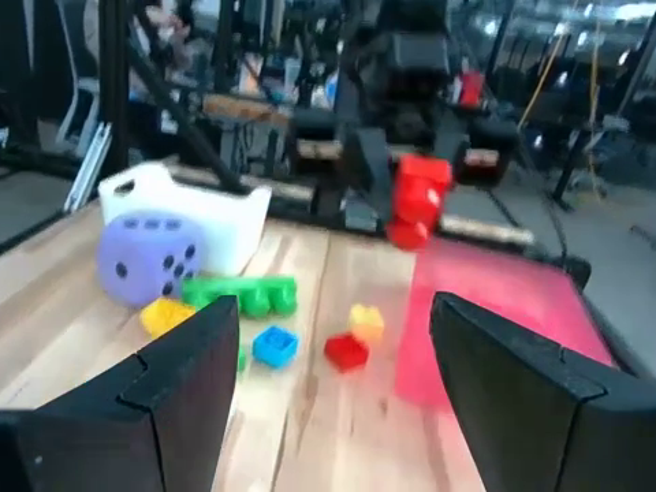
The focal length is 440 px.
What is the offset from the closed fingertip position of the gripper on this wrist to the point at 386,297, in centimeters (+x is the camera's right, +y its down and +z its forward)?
(6.9, 4.7, 46.4)

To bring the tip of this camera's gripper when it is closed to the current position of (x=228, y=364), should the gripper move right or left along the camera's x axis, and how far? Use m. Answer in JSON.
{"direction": "left", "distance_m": 0.025}

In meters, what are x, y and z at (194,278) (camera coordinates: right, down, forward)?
(-0.151, 0.036, 0.495)

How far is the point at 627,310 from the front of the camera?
243.2 centimetres

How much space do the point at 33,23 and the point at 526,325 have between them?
393.1 cm

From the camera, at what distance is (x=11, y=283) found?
1.472 ft

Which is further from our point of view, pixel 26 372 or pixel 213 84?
pixel 213 84

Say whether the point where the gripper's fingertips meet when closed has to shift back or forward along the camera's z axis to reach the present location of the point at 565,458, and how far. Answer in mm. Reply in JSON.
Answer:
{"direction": "back", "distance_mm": 46}

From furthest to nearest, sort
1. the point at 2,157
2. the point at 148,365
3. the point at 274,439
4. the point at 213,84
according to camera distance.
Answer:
the point at 213,84 > the point at 2,157 > the point at 274,439 > the point at 148,365

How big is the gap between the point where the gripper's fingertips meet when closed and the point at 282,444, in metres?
0.274

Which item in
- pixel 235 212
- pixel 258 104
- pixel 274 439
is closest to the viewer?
pixel 274 439

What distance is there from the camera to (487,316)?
0.092 m

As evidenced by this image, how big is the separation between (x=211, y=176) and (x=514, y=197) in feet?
11.709

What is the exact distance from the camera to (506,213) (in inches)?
135.76

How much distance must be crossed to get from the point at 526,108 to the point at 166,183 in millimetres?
3888

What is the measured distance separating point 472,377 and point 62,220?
2.106 ft

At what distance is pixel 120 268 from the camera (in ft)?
1.443

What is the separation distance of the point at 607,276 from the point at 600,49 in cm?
241.1

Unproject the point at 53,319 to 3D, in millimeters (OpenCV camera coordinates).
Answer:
(-266, 71, 415)

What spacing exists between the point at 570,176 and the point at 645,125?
0.960 meters

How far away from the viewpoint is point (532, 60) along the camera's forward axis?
161.45 inches

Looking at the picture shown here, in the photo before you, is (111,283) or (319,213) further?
(319,213)

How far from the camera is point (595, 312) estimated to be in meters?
0.600

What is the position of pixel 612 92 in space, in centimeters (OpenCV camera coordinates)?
(260.1, -140.7, 418.1)

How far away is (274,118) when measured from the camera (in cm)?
161.3

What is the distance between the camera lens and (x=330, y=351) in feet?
1.433
